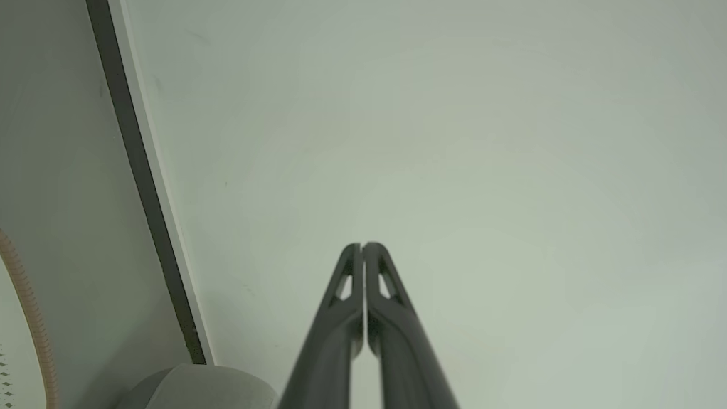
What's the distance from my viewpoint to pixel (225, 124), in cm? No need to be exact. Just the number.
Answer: 68
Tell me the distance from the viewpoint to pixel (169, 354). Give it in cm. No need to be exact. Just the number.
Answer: 84
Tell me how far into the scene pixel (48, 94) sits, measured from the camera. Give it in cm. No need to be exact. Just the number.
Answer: 52
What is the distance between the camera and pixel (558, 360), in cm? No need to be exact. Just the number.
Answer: 92
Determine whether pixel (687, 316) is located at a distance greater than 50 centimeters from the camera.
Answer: Yep.
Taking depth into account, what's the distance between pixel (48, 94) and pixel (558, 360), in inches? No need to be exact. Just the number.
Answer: 49
